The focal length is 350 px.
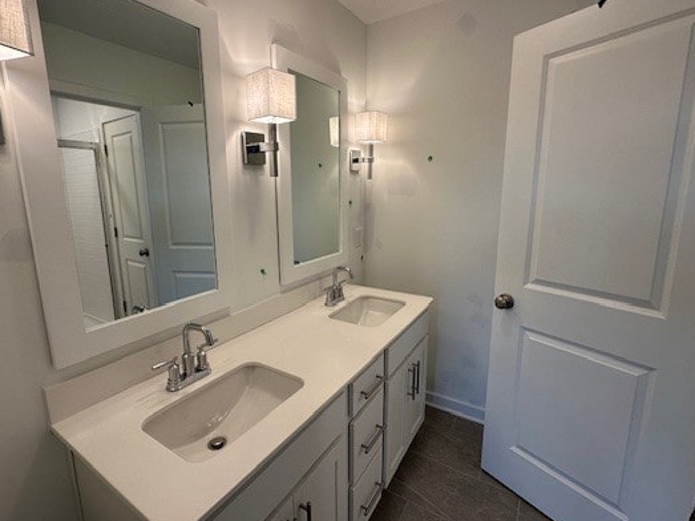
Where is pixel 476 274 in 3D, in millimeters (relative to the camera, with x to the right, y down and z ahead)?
(733, 76, 2082)

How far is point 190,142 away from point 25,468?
104cm

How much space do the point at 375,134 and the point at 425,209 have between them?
55 cm

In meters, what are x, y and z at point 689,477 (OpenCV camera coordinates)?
(1.06, 0.68, 1.20)

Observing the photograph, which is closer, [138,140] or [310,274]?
[138,140]

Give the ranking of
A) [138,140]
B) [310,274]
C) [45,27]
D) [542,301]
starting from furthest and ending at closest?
[310,274], [542,301], [138,140], [45,27]

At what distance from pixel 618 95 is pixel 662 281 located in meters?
0.63

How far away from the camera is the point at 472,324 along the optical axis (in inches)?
84.5

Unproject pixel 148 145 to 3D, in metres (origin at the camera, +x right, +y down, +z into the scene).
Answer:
(-0.66, -0.38, 1.08)

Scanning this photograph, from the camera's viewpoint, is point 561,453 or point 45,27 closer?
point 45,27

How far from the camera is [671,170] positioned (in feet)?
3.78

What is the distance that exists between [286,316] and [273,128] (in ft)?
2.83

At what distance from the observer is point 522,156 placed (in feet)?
4.83

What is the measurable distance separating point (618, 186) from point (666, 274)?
0.32 meters

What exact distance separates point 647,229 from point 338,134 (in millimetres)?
1445

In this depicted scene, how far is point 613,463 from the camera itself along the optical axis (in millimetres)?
1375

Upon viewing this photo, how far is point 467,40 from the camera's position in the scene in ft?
6.25

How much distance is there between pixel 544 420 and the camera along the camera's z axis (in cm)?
155

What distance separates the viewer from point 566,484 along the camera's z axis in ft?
4.96

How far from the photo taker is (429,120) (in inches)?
81.7

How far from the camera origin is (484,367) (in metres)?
2.16

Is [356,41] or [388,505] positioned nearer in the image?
[388,505]

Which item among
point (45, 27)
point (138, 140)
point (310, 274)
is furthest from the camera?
point (310, 274)
